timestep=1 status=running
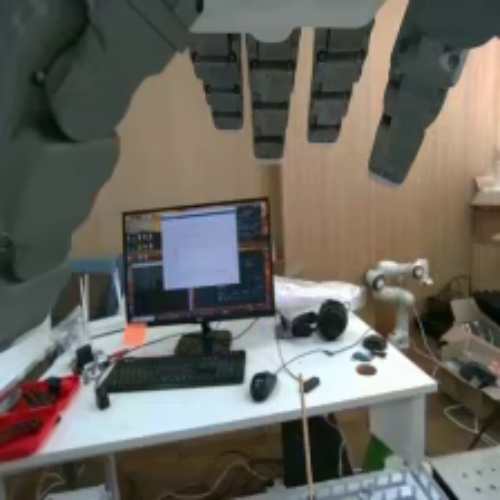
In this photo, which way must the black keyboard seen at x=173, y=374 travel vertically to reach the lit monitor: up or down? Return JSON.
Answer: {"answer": "up"}
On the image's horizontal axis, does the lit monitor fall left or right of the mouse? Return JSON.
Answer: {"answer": "left"}
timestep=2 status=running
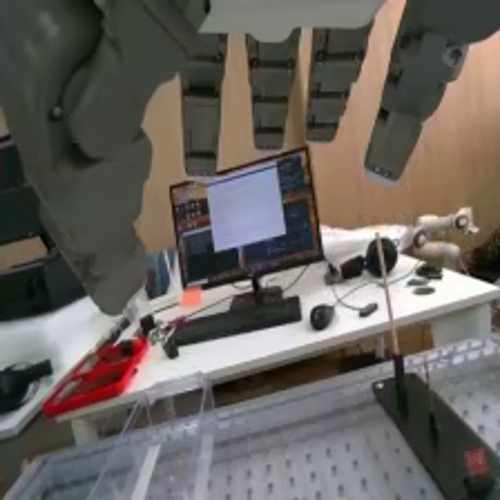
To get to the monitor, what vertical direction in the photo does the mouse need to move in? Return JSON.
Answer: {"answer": "up"}
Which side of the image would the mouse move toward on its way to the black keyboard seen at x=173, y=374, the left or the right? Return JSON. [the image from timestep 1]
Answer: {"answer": "left"}
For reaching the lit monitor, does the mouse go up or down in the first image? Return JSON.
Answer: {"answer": "up"}
